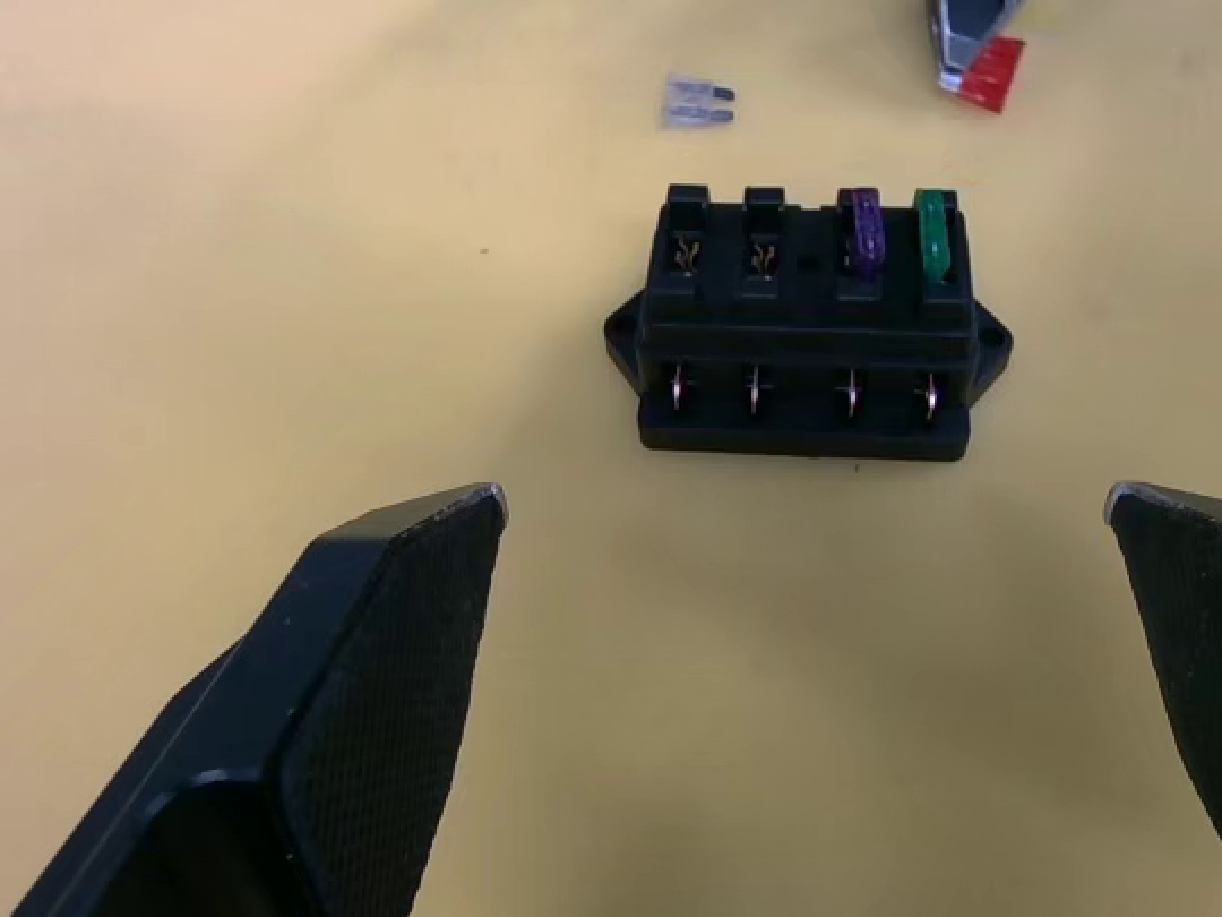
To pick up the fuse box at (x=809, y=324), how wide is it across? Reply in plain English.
Approximately 4.9 cm.
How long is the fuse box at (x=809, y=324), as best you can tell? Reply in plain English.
I'd put the fuse box at (x=809, y=324) at 8.2 cm.
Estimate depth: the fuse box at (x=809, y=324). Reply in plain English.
Around 16.1 cm.
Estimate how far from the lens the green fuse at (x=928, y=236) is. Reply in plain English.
It's roughly 16.2 cm from the lens.
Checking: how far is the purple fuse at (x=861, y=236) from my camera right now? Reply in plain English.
It's roughly 16.1 cm from the lens.
